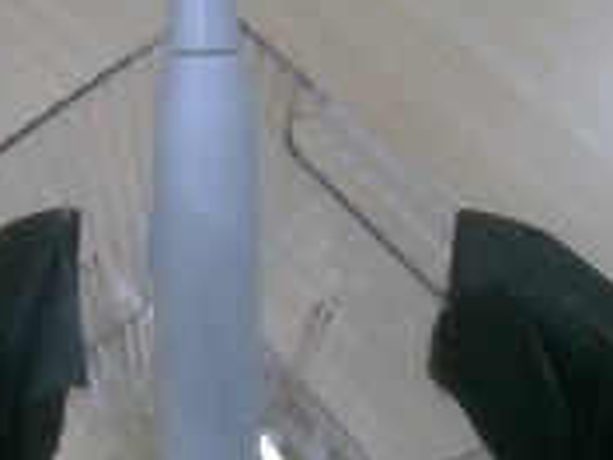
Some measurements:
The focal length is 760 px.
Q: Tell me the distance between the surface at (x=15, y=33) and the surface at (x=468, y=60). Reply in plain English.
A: Around 18.7 centimeters.
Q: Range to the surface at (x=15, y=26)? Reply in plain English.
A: 29.9 centimeters from the camera.
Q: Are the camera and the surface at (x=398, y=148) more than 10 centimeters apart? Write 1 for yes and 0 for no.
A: 1
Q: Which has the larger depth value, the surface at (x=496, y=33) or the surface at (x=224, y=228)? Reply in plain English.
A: That would be the surface at (x=496, y=33).
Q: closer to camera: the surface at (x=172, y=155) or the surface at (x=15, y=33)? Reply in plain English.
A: The surface at (x=172, y=155) is nearer.
